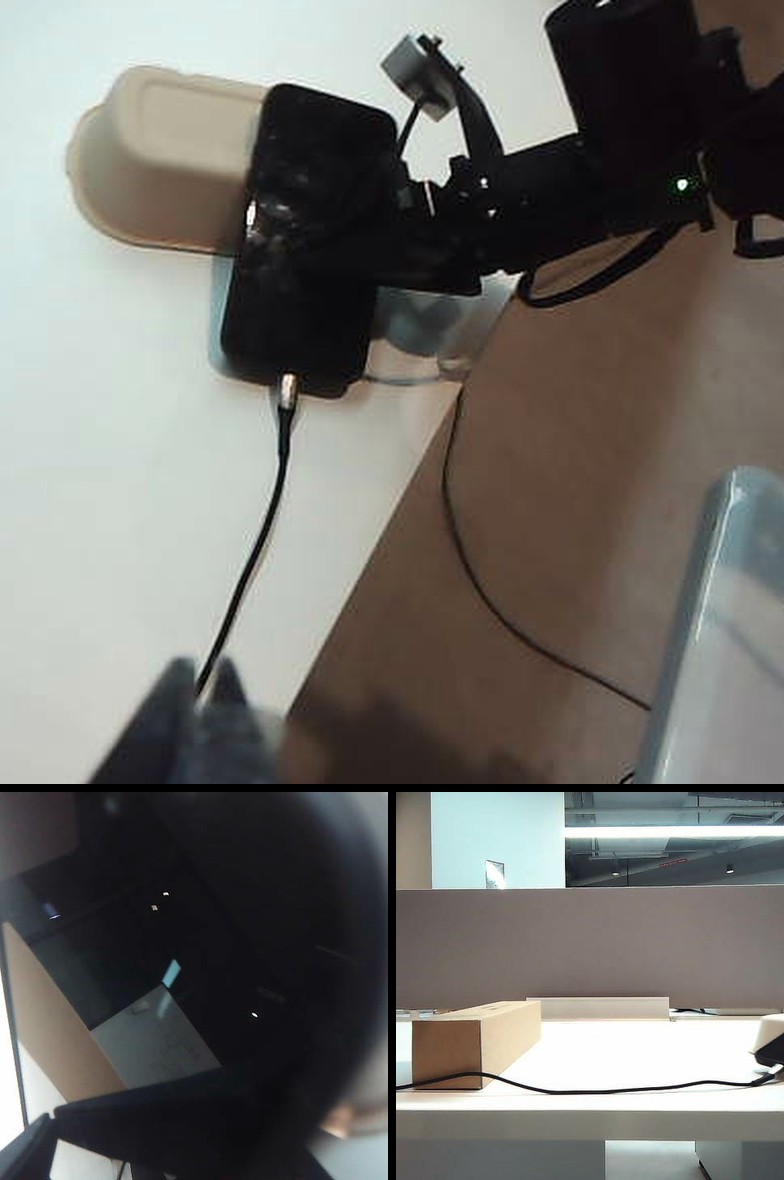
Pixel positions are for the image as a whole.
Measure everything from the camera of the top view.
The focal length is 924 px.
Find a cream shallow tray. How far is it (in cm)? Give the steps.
Position in the image: (164, 158)
Opposite edges: (142, 245), (176, 72)
Span in pixels = sqrt((176 - 142)^2 + (245 - 72)^2) = 176 px
True span ≈ 10.4 cm
Depth = focal length * true span / span in pixels = 924 * 10.4 / 176 = 54.6 cm
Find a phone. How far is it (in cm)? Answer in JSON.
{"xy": [301, 266], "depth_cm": 50.1}
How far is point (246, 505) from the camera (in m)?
0.46
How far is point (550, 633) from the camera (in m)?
1.33
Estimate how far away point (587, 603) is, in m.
1.38
